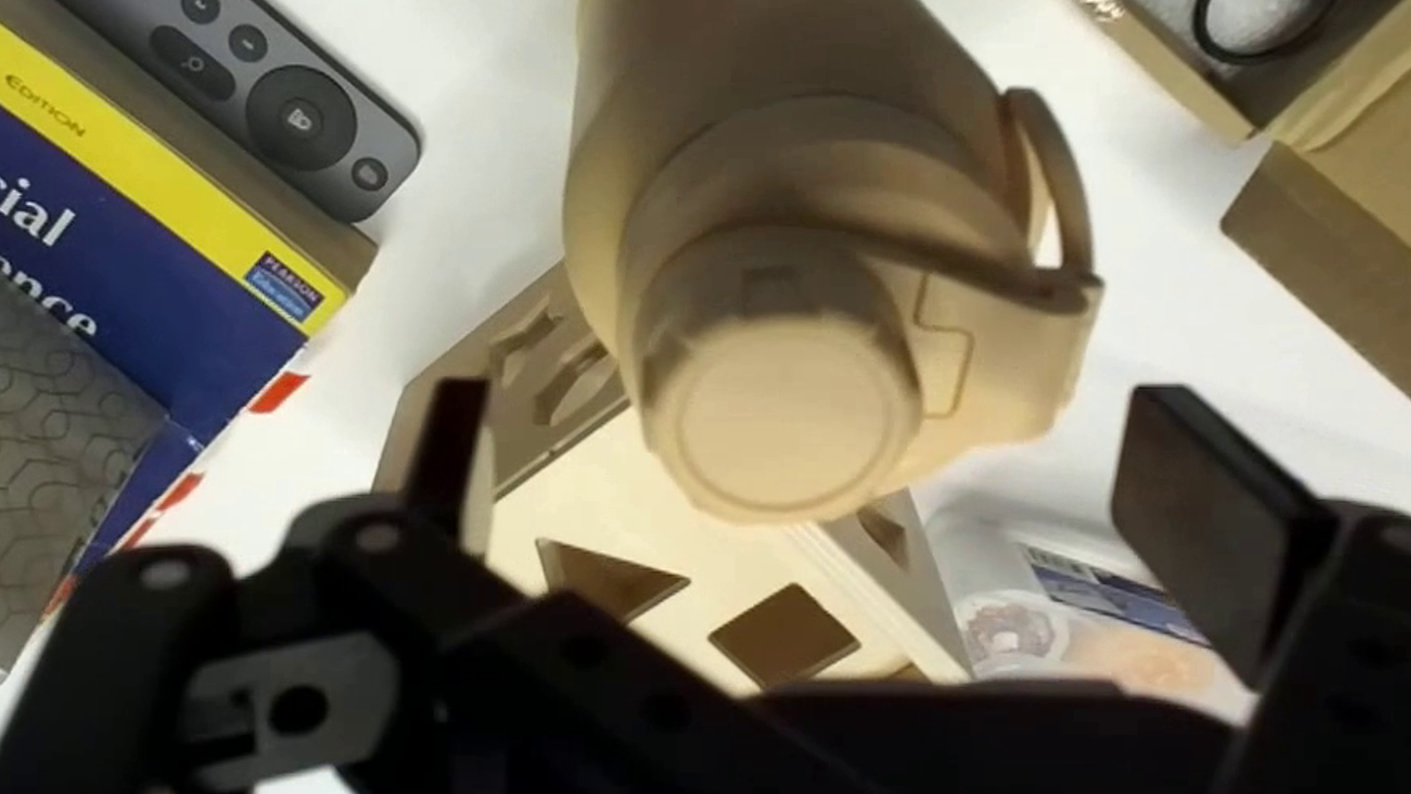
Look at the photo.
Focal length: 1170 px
**Question:** If this photo were flipped upside down, would the bottle at x=819, y=188 appear below the round tan cap at x=776, y=372?
**Answer:** yes

**Question:** Sweeping a ruler's edge top-to-bottom across the picture, which object does it meet first, the round tan cap at x=776, y=372 or the bottle at x=819, y=188?
**Answer:** the bottle

